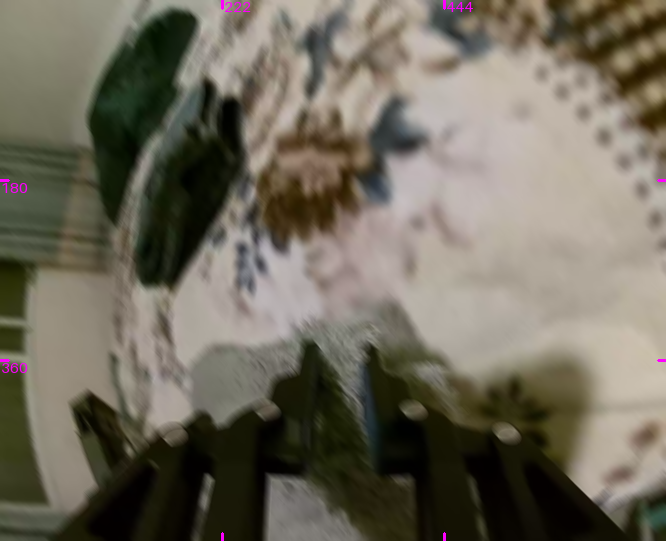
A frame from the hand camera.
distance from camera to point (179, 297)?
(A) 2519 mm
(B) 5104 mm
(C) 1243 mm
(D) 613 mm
(D)
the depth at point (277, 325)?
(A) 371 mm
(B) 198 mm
(A)
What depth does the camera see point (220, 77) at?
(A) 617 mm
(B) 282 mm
(A)
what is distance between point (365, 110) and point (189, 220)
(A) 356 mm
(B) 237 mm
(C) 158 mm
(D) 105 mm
(A)
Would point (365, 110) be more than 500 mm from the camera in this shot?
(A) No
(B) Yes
(A)
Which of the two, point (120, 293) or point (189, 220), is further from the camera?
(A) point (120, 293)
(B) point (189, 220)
(A)
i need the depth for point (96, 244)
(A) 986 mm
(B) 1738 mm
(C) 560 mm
(B)
